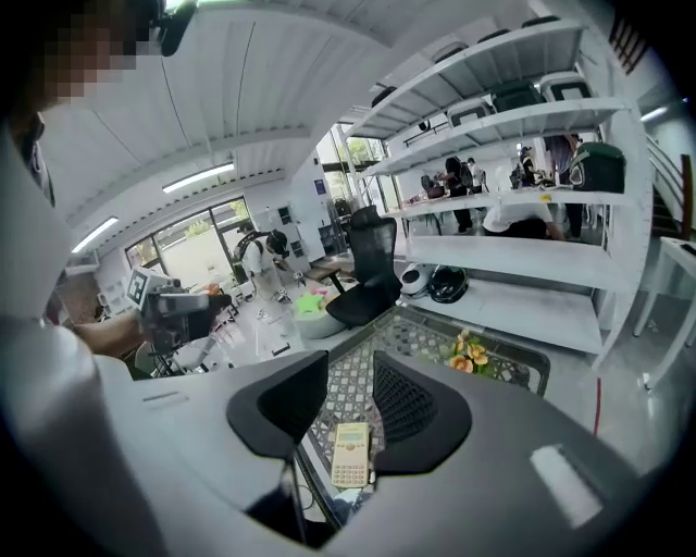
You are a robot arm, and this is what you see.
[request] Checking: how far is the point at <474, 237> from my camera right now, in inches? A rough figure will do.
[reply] 49in
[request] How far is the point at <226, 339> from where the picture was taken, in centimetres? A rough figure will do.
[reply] 213cm
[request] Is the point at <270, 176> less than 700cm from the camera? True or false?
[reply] true
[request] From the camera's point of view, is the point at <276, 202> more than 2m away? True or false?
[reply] true
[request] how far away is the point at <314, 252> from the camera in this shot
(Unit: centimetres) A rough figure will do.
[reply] 425cm
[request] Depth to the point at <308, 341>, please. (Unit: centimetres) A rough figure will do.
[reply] 165cm
